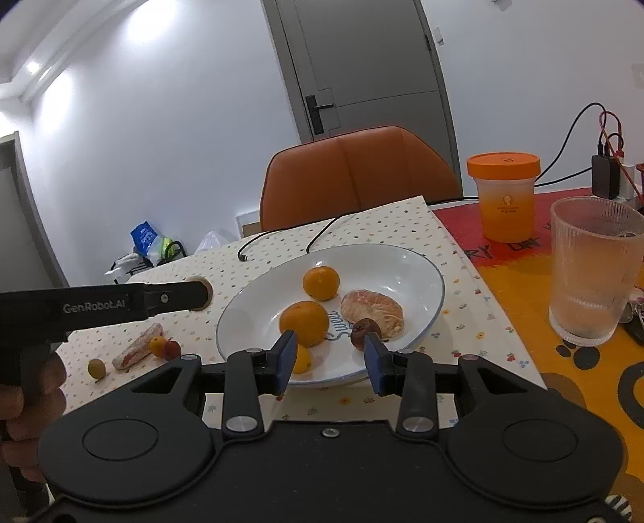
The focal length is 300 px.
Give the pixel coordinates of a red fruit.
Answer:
(172,349)

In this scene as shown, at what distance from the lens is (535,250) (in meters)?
0.315

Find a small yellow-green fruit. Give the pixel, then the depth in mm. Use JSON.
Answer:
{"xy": [97, 367], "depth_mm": 277}

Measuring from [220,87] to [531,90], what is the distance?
161.3cm

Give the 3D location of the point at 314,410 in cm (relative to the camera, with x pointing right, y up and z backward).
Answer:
(-1.2, -10.5, -20.2)

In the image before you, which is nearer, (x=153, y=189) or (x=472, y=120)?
(x=472, y=120)

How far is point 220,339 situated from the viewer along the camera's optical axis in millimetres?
243

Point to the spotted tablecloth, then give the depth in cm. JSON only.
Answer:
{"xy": [403, 219], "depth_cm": 50.0}

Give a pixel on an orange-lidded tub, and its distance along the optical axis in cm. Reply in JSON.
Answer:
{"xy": [503, 195], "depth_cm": 31.9}

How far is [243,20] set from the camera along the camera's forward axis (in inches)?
50.48

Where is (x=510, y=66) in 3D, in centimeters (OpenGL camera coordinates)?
(63.1, 70.5, -74.0)

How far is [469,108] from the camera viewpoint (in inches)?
48.27

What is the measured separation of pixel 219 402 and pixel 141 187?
82.08 inches

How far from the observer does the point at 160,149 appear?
164.5 centimetres

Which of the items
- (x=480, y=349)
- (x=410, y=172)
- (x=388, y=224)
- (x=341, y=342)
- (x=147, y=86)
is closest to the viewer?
(x=480, y=349)

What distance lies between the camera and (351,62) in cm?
140.3

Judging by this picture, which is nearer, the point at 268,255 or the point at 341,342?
the point at 341,342

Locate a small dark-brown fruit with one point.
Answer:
(364, 333)

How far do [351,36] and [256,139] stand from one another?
840mm

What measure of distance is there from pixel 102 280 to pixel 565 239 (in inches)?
116.12

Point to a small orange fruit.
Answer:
[301,359]

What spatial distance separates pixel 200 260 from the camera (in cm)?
57.8

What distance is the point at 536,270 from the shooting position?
0.280 meters
